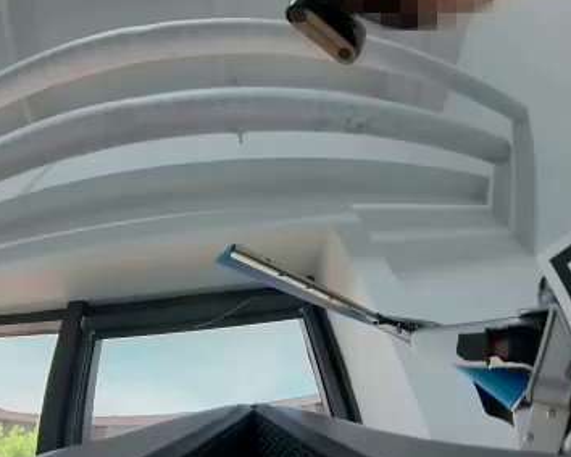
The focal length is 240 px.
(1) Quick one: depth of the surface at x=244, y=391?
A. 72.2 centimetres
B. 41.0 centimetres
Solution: A. 72.2 centimetres
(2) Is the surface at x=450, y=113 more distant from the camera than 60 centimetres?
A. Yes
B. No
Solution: A. Yes
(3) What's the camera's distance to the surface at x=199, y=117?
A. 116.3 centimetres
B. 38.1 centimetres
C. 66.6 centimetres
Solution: C. 66.6 centimetres
